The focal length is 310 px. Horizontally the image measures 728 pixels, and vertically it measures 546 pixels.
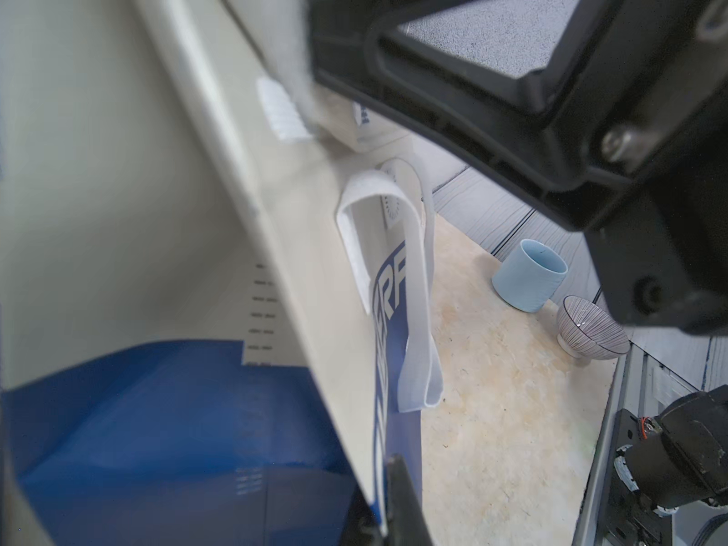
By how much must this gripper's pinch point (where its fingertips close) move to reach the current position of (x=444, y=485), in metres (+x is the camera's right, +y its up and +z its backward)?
(0.074, -0.135, -0.188)

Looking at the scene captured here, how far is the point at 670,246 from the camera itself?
0.06 meters

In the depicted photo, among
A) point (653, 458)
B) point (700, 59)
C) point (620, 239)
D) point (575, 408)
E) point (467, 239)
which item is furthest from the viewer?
point (467, 239)

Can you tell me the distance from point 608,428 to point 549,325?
17.4cm

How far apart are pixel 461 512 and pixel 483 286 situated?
0.36m

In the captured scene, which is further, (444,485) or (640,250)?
(444,485)

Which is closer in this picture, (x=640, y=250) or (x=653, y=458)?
(x=640, y=250)

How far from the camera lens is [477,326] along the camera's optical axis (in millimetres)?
463

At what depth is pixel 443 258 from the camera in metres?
0.57

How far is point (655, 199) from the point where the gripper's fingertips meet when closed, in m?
0.10

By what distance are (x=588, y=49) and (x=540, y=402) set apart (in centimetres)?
43.3

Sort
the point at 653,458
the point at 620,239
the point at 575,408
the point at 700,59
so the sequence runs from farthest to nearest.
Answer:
1. the point at 575,408
2. the point at 653,458
3. the point at 620,239
4. the point at 700,59

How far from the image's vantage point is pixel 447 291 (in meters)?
0.50

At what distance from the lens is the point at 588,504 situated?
31.0 cm

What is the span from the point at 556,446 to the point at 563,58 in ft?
1.37

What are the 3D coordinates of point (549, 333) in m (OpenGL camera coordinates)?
(0.319, -0.098, -0.508)

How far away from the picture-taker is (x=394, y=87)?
0.198ft

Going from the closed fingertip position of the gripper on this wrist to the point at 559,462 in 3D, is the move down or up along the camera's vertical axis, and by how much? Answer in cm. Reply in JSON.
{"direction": "down", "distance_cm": 15.1}

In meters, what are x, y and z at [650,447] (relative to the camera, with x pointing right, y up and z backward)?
(0.320, -0.182, -0.318)

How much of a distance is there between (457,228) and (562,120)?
64.1 centimetres

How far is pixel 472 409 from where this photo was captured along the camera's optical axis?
1.158ft

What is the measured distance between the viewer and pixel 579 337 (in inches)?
17.68

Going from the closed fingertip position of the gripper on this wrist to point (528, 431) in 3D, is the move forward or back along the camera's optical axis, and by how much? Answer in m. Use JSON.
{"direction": "forward", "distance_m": 0.262}

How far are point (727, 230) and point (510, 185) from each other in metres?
0.04

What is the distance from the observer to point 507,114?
7.0cm

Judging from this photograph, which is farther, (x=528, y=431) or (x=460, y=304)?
(x=460, y=304)

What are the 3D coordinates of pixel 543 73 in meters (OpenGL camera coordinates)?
(0.045, 0.046, -0.076)
